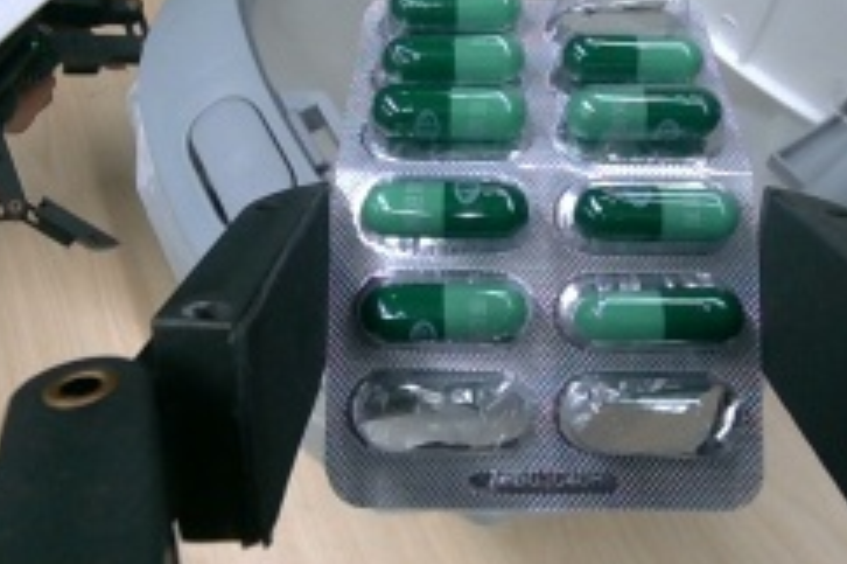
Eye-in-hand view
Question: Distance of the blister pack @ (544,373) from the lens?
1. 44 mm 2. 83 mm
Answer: 2

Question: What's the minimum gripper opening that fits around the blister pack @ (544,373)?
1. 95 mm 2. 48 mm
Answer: 2

